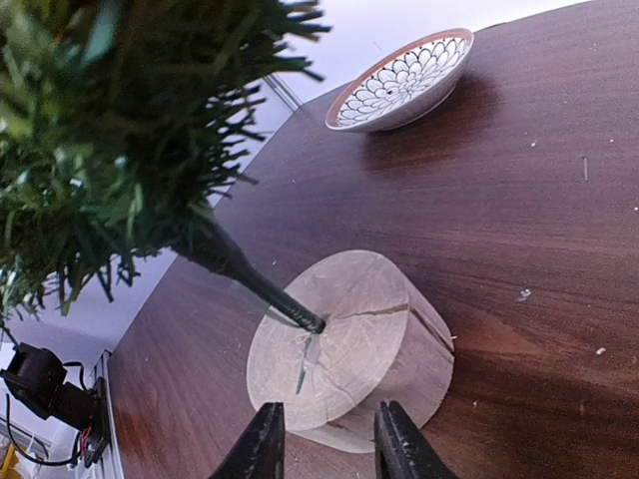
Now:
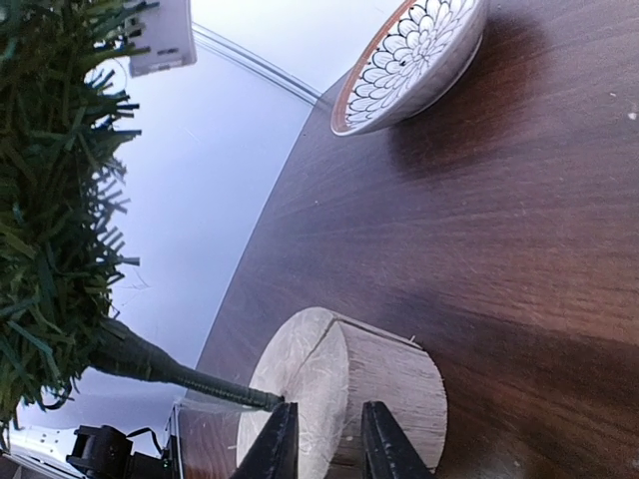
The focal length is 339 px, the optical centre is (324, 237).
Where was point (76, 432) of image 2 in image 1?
[15, 348]
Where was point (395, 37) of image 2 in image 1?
[388, 71]
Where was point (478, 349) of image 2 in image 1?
[421, 256]
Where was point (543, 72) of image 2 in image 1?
[488, 116]
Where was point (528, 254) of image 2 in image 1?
[457, 208]
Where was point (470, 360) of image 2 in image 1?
[416, 262]
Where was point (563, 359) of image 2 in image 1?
[474, 255]
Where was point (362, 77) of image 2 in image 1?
[355, 94]
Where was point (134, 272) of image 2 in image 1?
hidden
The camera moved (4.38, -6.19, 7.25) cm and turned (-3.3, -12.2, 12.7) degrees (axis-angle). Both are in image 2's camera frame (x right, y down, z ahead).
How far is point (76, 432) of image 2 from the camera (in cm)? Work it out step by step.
Same point in image 1: (15, 348)
Lens distortion: too large to triangulate
Depth by eye ≈ 34.7 cm
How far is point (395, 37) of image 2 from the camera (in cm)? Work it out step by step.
Same point in image 1: (388, 71)
Lens distortion: too large to triangulate
Depth by eye ≈ 31.8 cm
